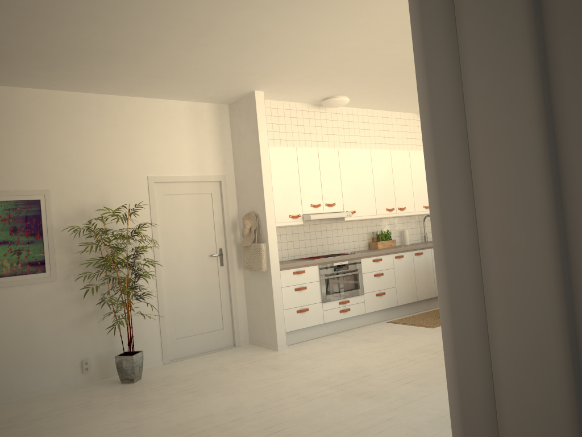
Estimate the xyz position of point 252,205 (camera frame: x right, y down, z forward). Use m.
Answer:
(-0.45, -0.10, 5.82)

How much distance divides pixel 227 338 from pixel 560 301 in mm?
5724

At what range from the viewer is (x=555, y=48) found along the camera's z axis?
1.40 ft

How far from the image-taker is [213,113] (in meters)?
6.00

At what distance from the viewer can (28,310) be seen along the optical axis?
470 cm

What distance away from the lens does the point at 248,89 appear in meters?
5.55

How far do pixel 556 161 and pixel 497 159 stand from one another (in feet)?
0.23

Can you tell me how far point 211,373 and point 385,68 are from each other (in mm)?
3554

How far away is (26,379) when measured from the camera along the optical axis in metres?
4.64

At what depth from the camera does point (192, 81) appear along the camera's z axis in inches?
201

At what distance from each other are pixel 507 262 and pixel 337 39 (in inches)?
163

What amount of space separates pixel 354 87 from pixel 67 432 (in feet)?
14.6

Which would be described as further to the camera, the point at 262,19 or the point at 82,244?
the point at 82,244

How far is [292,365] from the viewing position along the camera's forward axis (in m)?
4.92

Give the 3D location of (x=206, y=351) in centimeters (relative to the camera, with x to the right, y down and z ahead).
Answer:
(-97, 156, 573)

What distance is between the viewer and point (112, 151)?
5.27m

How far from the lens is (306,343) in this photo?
19.0ft

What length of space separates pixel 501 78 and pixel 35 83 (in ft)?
16.8

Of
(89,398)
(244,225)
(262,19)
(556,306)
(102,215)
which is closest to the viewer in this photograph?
(556,306)

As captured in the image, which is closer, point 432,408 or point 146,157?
point 432,408

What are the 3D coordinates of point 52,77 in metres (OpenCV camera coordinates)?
(-2.18, -1.26, 4.60)

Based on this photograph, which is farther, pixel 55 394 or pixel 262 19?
pixel 55 394

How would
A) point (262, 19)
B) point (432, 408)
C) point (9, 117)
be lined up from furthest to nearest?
1. point (9, 117)
2. point (262, 19)
3. point (432, 408)
